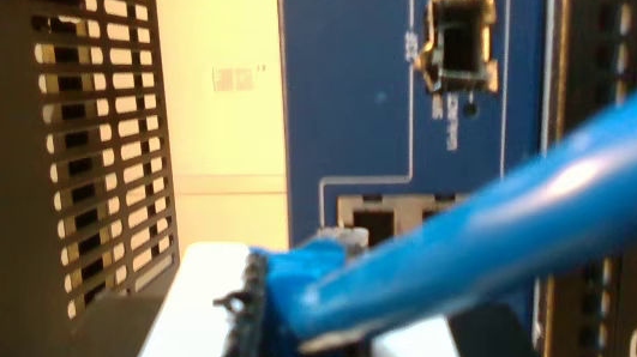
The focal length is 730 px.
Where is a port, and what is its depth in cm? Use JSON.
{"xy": [454, 62], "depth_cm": 12.8}
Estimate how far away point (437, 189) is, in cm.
13.3
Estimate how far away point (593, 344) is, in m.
0.132
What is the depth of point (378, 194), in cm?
13.5
